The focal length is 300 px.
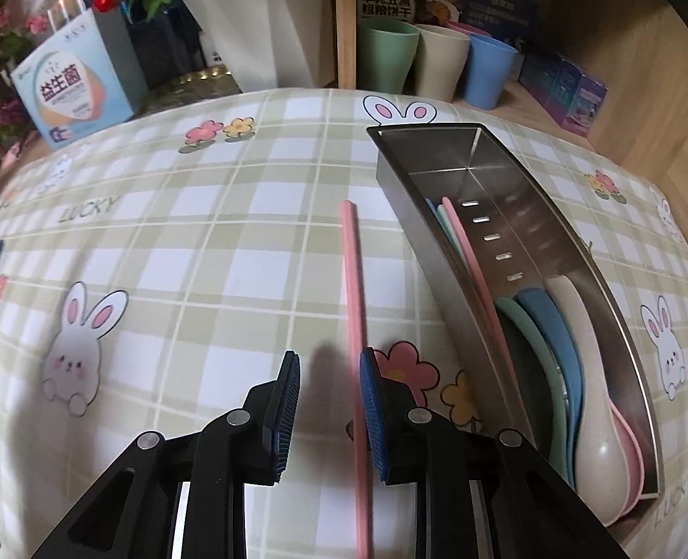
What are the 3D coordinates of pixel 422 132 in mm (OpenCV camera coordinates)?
(56, -104, 188)

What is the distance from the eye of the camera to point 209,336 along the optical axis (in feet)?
0.48

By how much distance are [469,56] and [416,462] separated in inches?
16.98

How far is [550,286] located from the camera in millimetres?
142

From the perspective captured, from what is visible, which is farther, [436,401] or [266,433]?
[436,401]

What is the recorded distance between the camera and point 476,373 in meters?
0.12

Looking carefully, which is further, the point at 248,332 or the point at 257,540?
the point at 248,332

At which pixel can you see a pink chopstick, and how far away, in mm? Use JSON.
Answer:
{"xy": [352, 269], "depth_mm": 170}

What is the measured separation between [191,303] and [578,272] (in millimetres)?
226

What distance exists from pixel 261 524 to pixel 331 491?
38 mm

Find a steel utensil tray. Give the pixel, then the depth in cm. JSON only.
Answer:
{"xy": [410, 201], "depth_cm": 14.4}

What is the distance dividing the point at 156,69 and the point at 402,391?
2.098 ft

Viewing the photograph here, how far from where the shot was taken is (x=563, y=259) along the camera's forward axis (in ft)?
0.48

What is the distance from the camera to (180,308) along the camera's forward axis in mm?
155

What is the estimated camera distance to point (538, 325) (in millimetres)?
132

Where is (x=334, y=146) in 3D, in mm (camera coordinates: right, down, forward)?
(-7, -111, 232)

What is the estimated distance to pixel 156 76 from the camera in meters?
0.38

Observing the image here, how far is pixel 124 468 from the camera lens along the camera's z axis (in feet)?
0.16

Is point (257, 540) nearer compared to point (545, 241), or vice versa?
point (257, 540)
